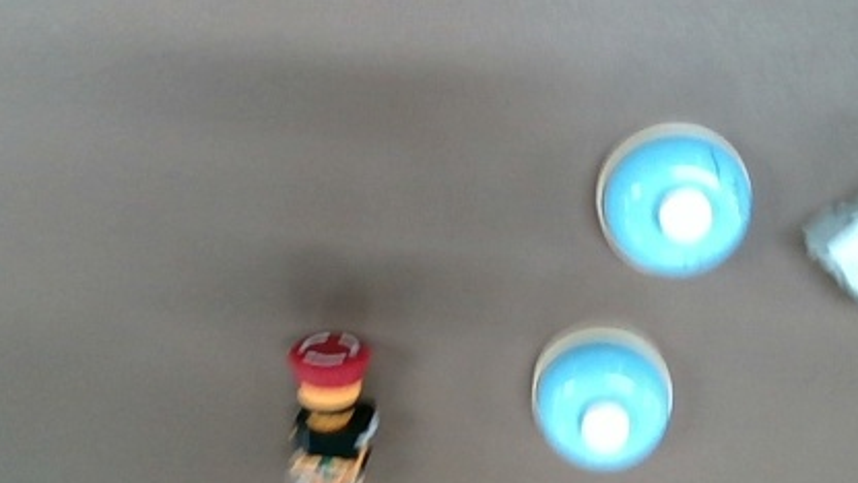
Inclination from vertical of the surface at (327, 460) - 86 degrees
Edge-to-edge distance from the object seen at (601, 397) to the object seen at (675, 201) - 0.034 m
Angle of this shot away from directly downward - 16 degrees
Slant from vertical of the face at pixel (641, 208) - 61 degrees
